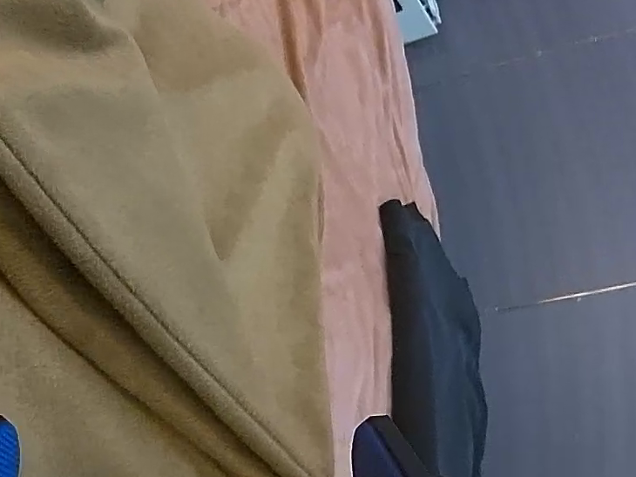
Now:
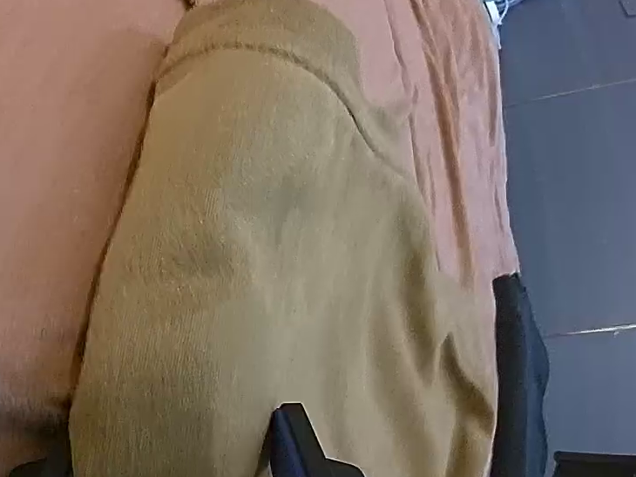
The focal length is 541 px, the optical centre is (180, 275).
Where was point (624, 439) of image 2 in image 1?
[591, 407]
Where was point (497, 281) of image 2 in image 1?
[385, 206]
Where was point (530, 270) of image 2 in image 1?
[482, 242]
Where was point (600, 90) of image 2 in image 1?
[545, 54]
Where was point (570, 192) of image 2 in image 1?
[519, 159]
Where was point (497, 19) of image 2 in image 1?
out of view
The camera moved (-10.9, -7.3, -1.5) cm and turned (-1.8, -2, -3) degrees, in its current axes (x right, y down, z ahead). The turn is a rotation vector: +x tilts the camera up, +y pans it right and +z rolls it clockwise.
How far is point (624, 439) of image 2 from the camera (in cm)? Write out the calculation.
In image 1: (591, 407)
Lens distortion: too large to triangulate
Depth ≈ 102.3 cm
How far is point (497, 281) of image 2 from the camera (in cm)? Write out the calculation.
In image 1: (385, 206)
Lens distortion: too large to triangulate
Depth ≈ 47.9 cm
